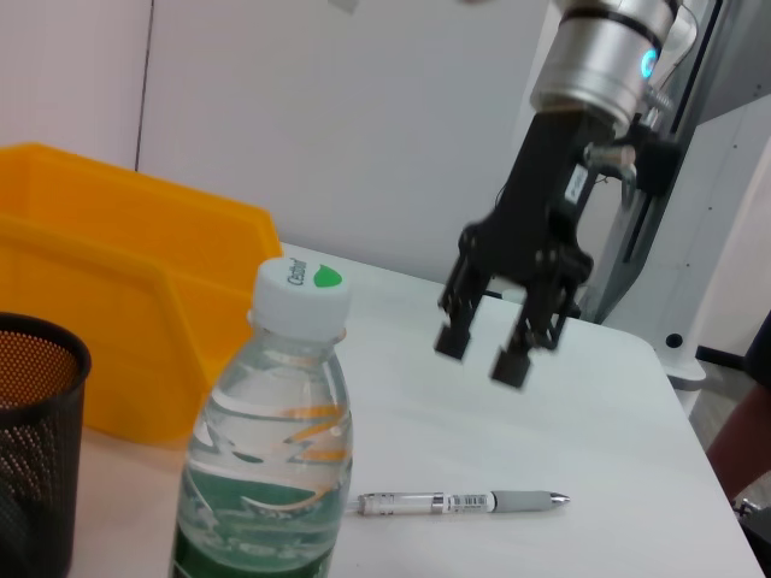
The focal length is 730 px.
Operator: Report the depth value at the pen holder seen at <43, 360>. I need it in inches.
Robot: roughly 13.0 inches
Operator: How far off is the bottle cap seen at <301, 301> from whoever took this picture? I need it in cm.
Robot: roughly 22.4 centimetres
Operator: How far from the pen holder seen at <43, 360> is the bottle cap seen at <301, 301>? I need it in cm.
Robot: roughly 16.6 centimetres
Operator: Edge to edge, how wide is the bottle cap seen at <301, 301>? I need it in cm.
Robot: roughly 3.0 centimetres
